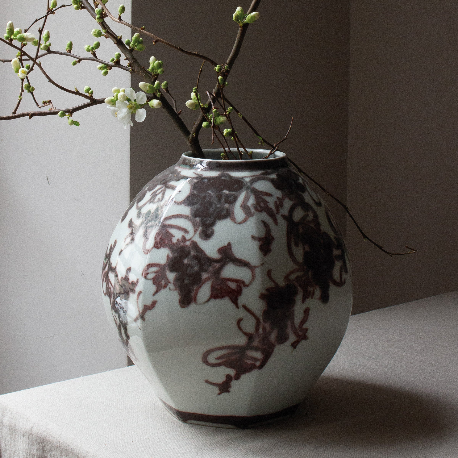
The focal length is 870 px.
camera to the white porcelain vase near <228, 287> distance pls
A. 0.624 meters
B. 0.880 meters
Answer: B
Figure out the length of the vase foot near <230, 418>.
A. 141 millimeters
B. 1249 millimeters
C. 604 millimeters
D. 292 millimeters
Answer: A
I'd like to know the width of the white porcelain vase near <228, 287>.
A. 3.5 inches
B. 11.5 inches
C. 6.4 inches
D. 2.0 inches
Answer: B
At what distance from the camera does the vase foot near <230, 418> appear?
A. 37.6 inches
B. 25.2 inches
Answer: A
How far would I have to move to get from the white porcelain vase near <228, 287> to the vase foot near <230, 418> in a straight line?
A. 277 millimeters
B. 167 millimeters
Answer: B
